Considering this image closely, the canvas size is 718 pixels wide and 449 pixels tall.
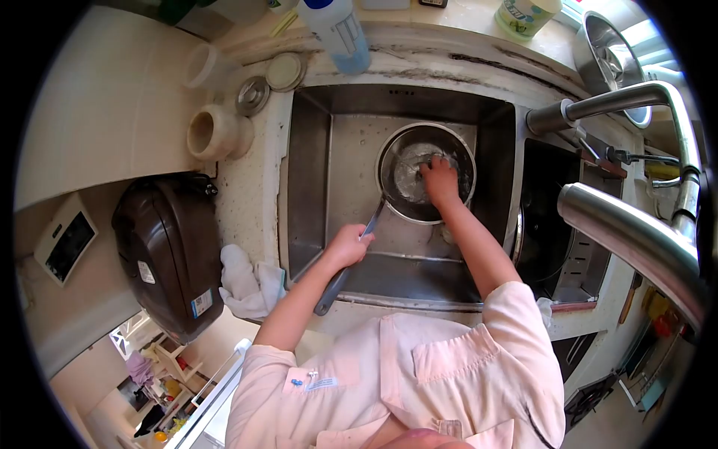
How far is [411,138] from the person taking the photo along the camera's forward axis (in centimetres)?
51.9

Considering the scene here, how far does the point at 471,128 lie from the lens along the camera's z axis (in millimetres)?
513

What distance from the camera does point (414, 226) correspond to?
1.997ft

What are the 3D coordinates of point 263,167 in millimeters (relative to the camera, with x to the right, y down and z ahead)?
(-192, -117, 398)

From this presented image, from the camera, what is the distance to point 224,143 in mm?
308

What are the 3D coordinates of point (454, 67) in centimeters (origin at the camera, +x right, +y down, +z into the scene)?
(15.7, -28.0, 30.3)

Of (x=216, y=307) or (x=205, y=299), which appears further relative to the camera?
(x=216, y=307)

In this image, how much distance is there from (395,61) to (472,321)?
51.3cm

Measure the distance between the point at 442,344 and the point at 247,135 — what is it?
0.471 meters

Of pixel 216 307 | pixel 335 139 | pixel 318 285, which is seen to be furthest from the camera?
pixel 335 139

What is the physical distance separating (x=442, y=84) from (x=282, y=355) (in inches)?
20.29

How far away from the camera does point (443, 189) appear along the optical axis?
1.452 ft

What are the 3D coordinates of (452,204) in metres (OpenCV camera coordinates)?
(0.170, -0.046, 0.418)

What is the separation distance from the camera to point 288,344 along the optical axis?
32.7 centimetres

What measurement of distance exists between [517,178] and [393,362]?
0.358 m

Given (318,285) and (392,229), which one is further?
(392,229)

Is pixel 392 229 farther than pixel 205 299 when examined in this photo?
Yes

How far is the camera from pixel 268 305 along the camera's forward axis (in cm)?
43.7

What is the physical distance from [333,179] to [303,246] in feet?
0.654

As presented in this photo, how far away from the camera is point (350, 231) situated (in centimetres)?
41.0

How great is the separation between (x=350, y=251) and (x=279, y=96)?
320mm

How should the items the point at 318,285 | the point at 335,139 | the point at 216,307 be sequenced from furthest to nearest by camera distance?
the point at 335,139 > the point at 216,307 > the point at 318,285

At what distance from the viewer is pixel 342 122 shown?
1.854 ft
